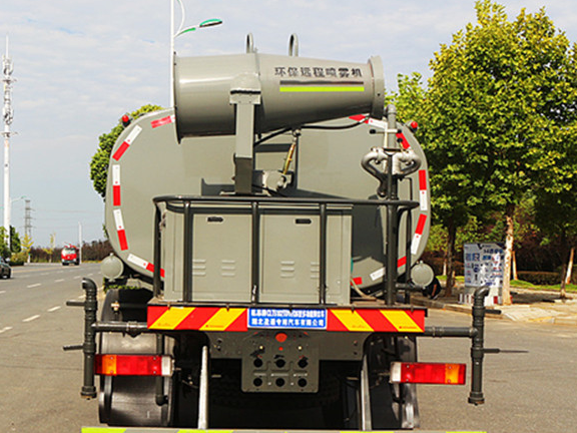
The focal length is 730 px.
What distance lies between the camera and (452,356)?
11797 mm

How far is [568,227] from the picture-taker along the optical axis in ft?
82.8

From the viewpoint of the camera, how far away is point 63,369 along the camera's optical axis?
9991mm

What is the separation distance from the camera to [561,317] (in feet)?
65.7

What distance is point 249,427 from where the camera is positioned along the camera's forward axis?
6532 millimetres

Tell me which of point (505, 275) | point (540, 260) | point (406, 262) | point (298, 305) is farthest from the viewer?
point (540, 260)

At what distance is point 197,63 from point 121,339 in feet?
6.93

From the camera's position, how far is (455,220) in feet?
87.4

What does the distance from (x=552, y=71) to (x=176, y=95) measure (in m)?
20.1

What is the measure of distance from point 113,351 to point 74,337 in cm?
894

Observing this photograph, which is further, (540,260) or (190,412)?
(540,260)

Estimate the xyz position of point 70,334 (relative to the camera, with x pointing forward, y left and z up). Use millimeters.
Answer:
(14236, 4315, -2328)

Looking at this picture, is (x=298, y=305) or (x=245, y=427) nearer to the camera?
(x=298, y=305)

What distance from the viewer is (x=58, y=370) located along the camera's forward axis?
990cm

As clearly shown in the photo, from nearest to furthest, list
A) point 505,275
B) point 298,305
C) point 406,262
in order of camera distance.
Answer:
1. point 298,305
2. point 406,262
3. point 505,275

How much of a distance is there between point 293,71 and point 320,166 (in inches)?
44.1

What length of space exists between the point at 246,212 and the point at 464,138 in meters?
18.5

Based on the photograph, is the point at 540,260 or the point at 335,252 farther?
the point at 540,260

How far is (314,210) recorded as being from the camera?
5.02m

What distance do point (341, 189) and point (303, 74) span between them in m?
1.26

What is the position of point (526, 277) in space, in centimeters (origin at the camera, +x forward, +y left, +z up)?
(3887, -1254, -321)

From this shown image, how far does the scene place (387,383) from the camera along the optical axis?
5.79 m

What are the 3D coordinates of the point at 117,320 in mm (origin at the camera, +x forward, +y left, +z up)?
(6266, 1484, -900)
